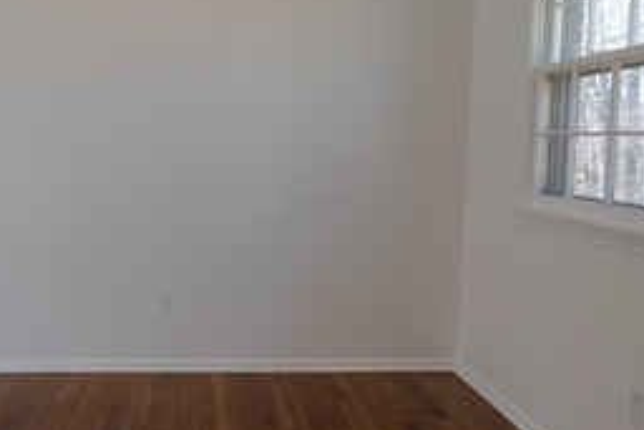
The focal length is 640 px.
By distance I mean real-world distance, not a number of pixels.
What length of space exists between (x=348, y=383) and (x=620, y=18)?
6.93 feet

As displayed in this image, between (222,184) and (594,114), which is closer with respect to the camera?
(594,114)

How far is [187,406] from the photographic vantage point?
9.95 ft

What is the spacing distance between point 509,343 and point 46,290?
7.75ft

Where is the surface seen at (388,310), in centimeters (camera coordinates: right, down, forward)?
(34, 52, 366)

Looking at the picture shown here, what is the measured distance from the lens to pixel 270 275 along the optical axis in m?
3.52

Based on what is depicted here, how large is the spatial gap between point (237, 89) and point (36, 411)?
188cm

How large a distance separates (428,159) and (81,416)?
2204 mm

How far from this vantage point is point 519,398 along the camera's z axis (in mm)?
3054

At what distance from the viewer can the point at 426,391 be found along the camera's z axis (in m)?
3.42

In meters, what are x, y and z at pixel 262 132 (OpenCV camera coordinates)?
(-0.34, -0.45, 3.43)

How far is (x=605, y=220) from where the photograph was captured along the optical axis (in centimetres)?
246

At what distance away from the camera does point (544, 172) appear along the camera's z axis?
3.02 m

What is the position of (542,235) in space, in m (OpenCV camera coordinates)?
(0.91, 0.08, 2.88)

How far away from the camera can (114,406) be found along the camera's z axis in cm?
299

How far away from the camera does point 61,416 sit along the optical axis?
9.33ft

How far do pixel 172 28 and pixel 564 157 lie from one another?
79.0 inches

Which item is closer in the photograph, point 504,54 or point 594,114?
point 594,114

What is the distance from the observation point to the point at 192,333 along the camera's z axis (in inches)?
137

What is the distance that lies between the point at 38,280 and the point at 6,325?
0.30m

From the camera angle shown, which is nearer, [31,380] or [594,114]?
[594,114]
